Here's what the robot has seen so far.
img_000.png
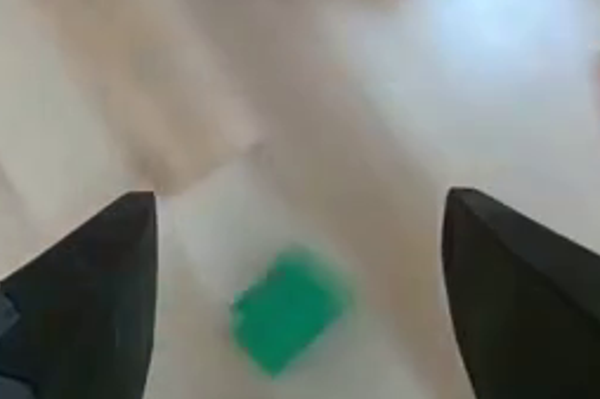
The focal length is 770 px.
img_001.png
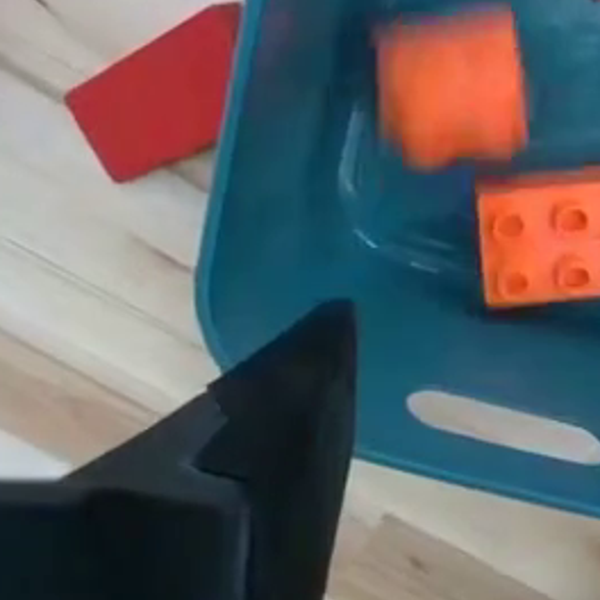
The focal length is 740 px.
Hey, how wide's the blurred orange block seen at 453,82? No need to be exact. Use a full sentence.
Side to side, the width of the blurred orange block seen at 453,82 is about 35 mm.
